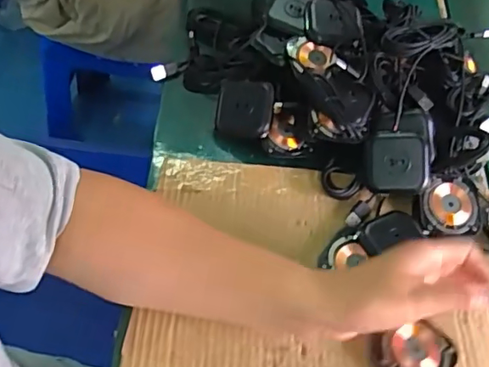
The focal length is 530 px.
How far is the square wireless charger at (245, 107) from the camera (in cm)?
52.2
